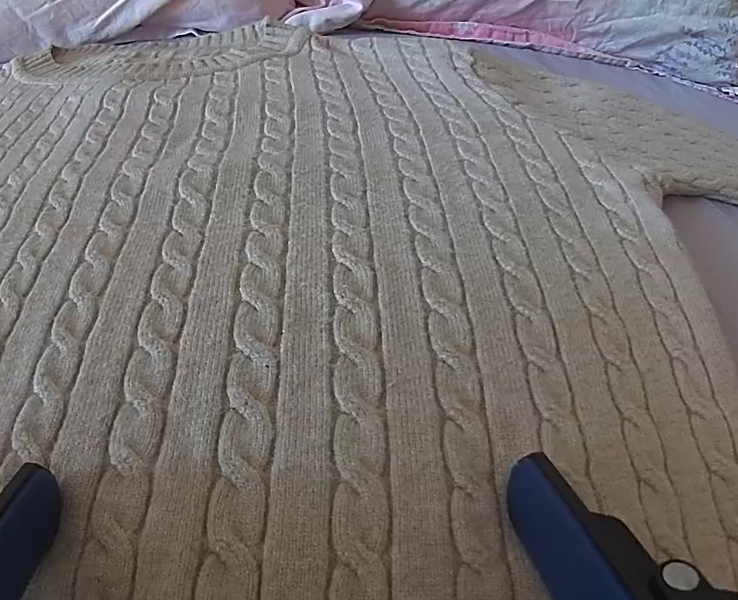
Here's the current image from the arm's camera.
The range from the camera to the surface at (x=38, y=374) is 122mm.
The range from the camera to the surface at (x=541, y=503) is 97mm.
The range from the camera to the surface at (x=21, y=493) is 83mm.
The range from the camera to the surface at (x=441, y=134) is 239mm.
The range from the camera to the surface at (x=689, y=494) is 115mm.
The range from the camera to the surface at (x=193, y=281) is 155mm.
